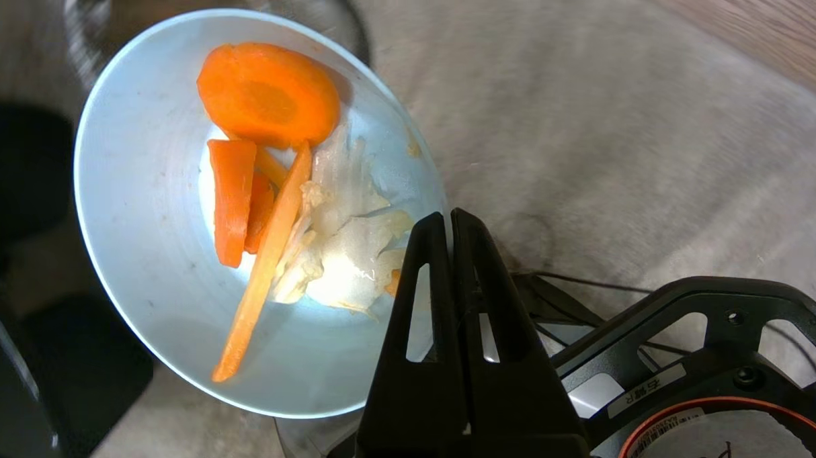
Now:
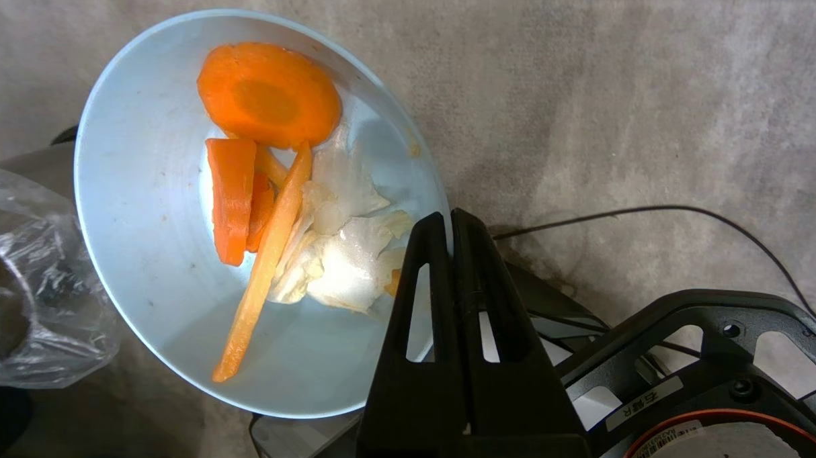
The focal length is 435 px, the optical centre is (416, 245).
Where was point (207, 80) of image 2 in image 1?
moved
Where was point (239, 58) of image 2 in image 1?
moved
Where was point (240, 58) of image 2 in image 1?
moved
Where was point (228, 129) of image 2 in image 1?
moved
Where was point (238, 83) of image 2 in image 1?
moved
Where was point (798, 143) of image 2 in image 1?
out of view
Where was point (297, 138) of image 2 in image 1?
moved
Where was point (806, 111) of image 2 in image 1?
out of view
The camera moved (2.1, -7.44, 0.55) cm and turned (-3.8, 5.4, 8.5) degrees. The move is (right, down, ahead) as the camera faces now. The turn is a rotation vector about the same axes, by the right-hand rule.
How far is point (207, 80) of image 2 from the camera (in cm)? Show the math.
In image 1: it moved, so can't triangulate
Depth by eye ≈ 12.3 cm
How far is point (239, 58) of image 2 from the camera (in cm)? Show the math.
In image 1: it moved, so can't triangulate
Depth by eye ≈ 12.0 cm
